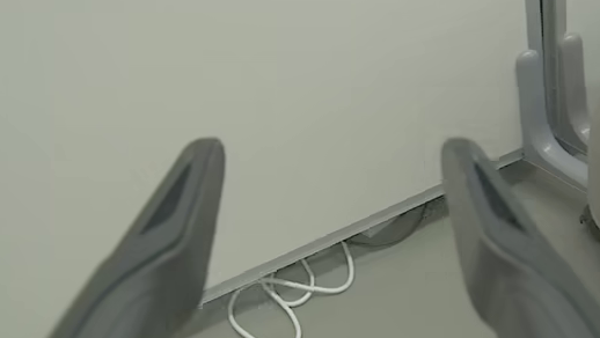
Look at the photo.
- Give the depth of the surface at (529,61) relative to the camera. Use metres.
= 0.806
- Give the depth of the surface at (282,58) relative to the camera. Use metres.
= 0.691
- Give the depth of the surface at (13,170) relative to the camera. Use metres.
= 0.654
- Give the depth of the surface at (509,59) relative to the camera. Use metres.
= 0.799
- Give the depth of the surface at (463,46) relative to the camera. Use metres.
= 0.763
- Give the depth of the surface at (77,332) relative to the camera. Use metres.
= 0.072
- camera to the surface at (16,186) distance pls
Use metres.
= 0.663
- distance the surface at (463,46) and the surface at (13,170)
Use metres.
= 0.580
